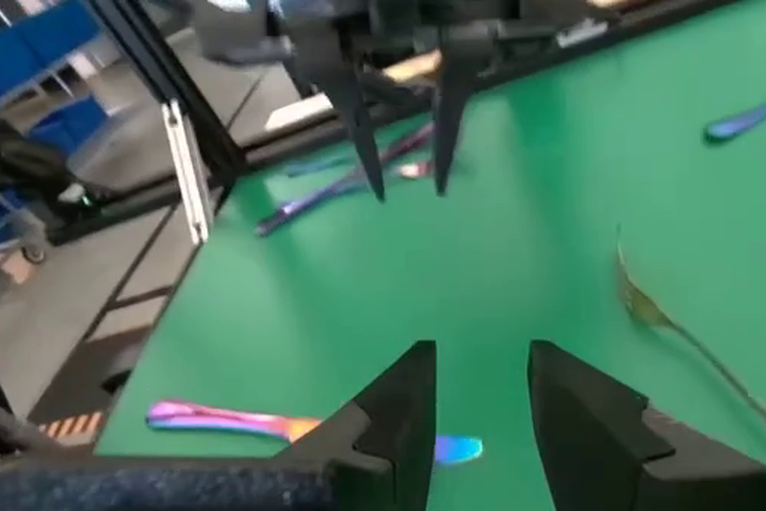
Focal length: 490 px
- lateral offset of the fork at pixel column 693, row 344 from the gripper fingers? Round it. Spell it out.
- right eleven centimetres
